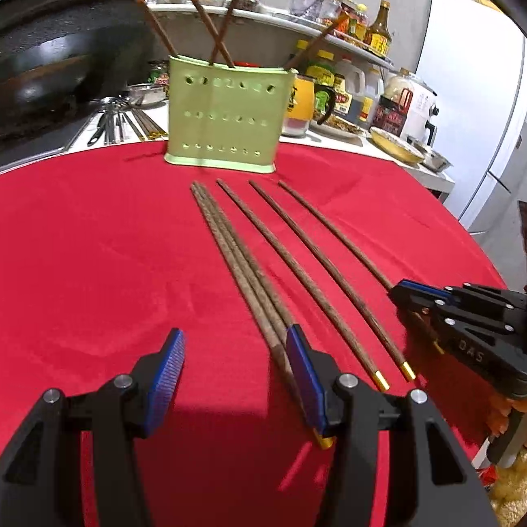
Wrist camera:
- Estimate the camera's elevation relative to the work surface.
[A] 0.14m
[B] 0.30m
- A
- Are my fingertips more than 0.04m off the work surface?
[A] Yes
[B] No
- B
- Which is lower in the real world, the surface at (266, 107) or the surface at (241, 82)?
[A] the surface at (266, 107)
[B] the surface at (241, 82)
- A
